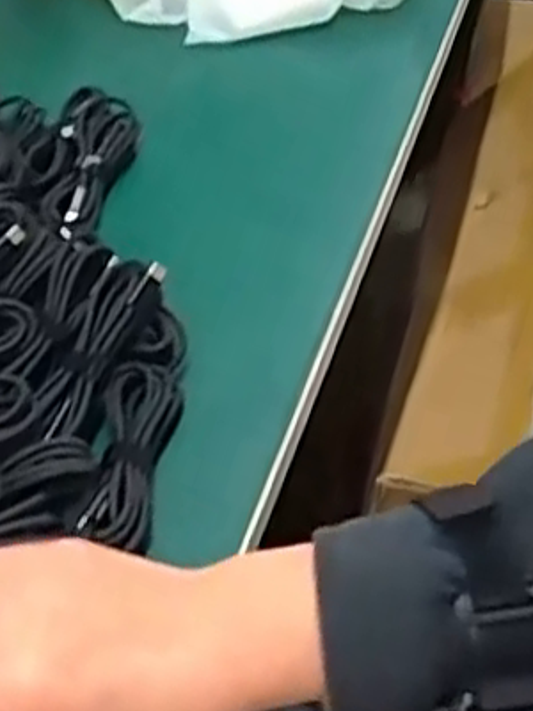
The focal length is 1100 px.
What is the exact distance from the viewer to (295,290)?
107.4 cm

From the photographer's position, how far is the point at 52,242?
1.867 feet

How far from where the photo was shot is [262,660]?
39.1cm

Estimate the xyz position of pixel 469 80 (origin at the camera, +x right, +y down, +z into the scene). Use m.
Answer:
(0.193, -0.261, 1.045)

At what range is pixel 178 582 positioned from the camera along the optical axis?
0.410m

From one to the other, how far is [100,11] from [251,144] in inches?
6.39

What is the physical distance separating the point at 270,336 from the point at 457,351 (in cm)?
31.0

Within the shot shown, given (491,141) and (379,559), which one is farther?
(491,141)

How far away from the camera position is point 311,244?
1.015 m

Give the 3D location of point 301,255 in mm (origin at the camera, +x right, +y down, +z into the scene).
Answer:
(32, -94, 1027)

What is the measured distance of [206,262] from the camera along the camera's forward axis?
103.0 cm

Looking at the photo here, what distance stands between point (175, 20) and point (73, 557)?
48.5 cm

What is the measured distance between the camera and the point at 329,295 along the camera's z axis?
1.085 m

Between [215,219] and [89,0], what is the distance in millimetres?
242

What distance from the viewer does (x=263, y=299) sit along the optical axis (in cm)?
108.3

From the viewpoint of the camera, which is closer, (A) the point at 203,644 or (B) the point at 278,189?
(A) the point at 203,644

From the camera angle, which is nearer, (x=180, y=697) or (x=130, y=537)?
(x=180, y=697)

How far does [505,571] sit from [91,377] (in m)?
0.216

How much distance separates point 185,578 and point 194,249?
630mm

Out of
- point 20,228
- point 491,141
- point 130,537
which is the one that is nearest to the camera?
point 130,537

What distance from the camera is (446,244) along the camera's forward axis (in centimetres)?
107.5

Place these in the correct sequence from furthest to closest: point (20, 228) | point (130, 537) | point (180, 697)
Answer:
point (20, 228), point (130, 537), point (180, 697)

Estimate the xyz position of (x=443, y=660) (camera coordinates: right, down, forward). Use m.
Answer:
(0.060, 0.103, 0.388)
